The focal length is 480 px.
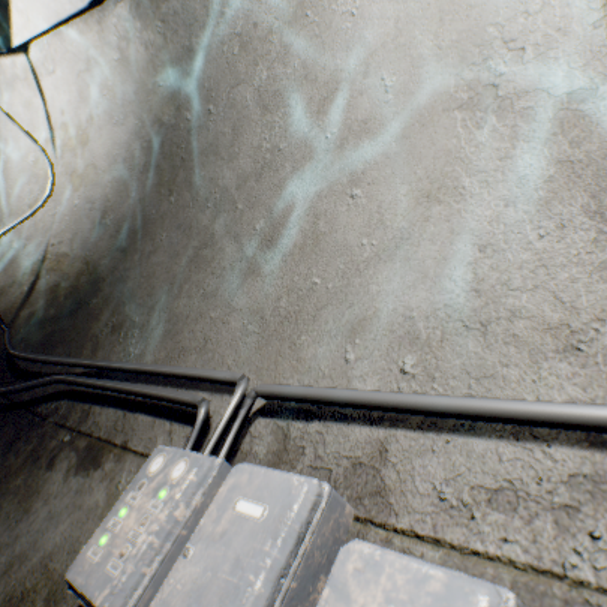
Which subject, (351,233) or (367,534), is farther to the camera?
(351,233)

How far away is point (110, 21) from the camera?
109 inches

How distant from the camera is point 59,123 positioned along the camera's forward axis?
11.4 ft

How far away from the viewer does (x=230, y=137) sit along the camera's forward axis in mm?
2221

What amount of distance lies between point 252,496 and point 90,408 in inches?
57.9

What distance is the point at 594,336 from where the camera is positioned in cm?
88

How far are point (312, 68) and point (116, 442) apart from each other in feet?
5.39

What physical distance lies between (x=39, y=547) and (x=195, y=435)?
2.33 ft

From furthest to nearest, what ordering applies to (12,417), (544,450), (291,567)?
(12,417) → (291,567) → (544,450)

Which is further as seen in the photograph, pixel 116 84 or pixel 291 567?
pixel 116 84

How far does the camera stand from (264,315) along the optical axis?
173 centimetres

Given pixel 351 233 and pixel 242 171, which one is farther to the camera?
pixel 242 171

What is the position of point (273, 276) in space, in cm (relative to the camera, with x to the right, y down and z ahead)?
(-11, -11, 178)

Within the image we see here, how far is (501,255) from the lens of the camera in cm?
110

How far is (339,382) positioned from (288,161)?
1.00 m

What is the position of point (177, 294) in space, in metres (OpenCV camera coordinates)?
(-0.58, -0.06, 2.26)

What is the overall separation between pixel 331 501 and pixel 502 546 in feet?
1.08

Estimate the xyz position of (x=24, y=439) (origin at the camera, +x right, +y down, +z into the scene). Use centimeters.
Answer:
(-135, 64, 247)

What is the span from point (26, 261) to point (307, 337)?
299 centimetres

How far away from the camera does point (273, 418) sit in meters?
1.42

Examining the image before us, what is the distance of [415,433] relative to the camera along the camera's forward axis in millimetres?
1059

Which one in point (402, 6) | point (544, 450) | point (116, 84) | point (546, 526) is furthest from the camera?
point (116, 84)

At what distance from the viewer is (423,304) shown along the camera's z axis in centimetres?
122
